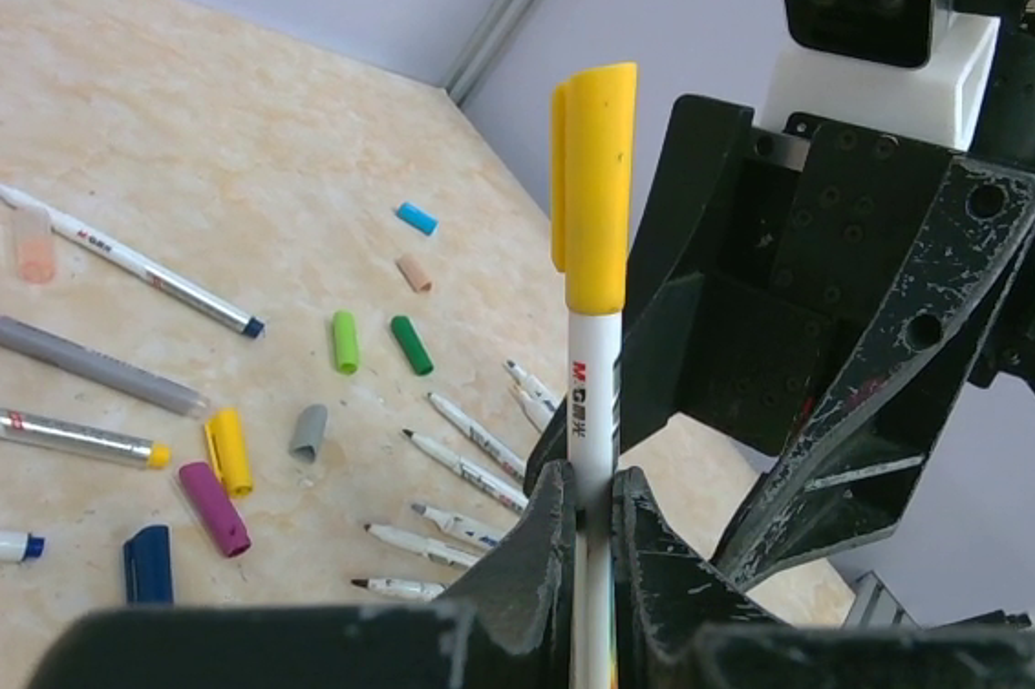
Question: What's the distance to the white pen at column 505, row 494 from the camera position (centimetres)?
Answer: 41.6 cm.

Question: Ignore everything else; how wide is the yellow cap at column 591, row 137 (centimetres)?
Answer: 1.4 cm.

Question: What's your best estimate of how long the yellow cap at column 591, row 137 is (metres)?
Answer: 0.040 m.

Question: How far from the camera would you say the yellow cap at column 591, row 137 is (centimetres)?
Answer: 11.6 cm.

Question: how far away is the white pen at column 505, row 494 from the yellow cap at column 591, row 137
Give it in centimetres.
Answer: 32.1 cm.

